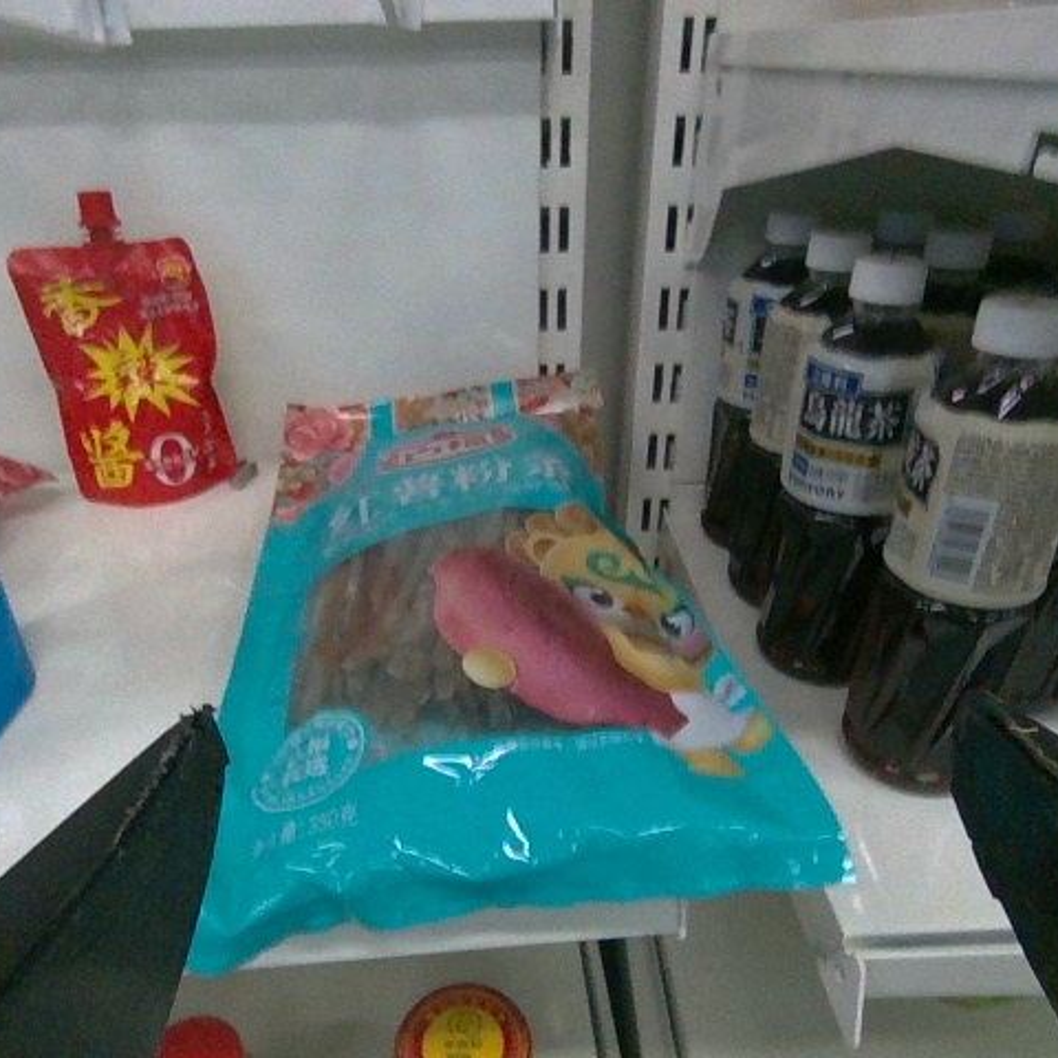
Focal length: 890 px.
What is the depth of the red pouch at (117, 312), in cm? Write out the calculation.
Physical size ≈ 17.4 cm
Endpoints: (78, 194), (179, 500)
Apparent size = √((179 − 78)² + (500 − 194)²) = 322 px
Depth = focal length × physical size ÷ apparent size = 890 × 17.4 ÷ 322 = 48.1 cm
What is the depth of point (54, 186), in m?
0.49
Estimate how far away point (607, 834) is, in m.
0.27
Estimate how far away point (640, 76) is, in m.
0.52
